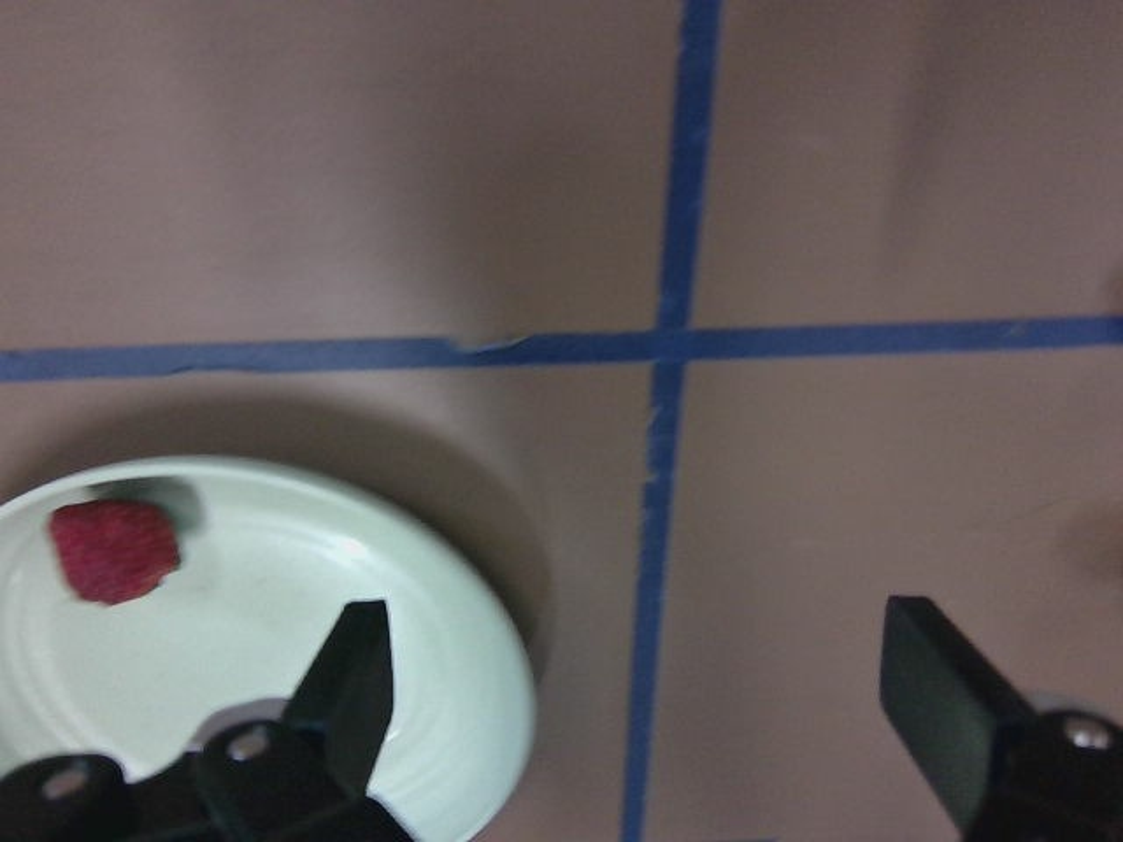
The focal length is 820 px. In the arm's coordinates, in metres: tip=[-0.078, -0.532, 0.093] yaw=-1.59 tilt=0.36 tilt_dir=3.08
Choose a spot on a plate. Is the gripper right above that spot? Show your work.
Plate: at (283, 544)
Going straight down, the gripper lands at: (625, 379)
Offset right in the image ≈ -0.106 m
Offset up in the image ≈ -0.051 m
Image right, in the arm's axes = (cos(yaw), sin(yaw)) = (cos(-1.59), sin(-1.59)) = (-0.019, -1.000)
Image up, in the arm's axes = (-sin(yaw), cos(yaw)) = (1.000, -0.019)
Move = offset right * image right + offset up * image up = -0.106 * (-0.019, -1.000) + (-0.051) * (1.000, -0.019) = (-0.049, 0.107) m
Goal = tip + move = (-0.078, -0.532) + (-0.049, 0.107) = (-0.127, -0.425) m
Distance to move = sqrt((-0.049)^2 + 0.107^2) = 0.118 m
Lined up (within 0.02 m)? 0.118 >= 0.02, so no
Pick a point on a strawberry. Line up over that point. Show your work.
Strawberry: at (114, 544)
Going straight down, the gripper lands at: (625, 379)
Offset right in the image ≈ -0.146 m
Offset up in the image ≈ -0.036 m
Image right, in the arm's axes = (cos(yaw), sin(yaw)) = (cos(-1.59), sin(-1.59)) = (-0.019, -1.000)
Image up, in the arm's axes = (-sin(yaw), cos(yaw)) = (1.000, -0.019)
Move = offset right * image right + offset up * image up = -0.146 * (-0.019, -1.000) + (-0.036) * (1.000, -0.019) = (-0.033, 0.147) m
Goal = tip + move = (-0.078, -0.532) + (-0.033, 0.147) = (-0.111, -0.385) m
Distance to move = sqrt((-0.033)^2 + 0.147^2) = 0.151 m
Lined up before moving (within 0.02 m)? 0.151 >= 0.02, so no
